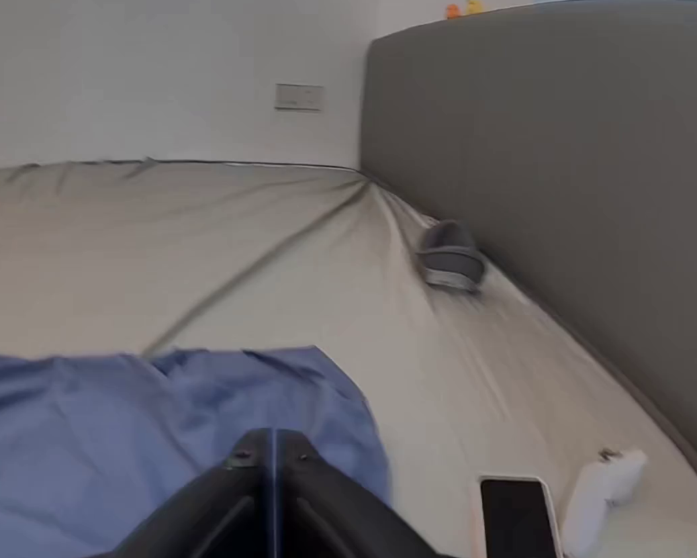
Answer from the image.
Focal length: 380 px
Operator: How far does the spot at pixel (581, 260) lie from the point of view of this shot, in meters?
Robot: 0.517 m
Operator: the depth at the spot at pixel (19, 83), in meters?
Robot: 0.927 m
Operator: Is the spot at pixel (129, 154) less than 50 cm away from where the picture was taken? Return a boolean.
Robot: false
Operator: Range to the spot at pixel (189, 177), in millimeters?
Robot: 1099 mm
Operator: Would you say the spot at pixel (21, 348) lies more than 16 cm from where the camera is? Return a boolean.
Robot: true
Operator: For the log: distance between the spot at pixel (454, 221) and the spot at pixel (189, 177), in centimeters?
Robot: 82.1 cm
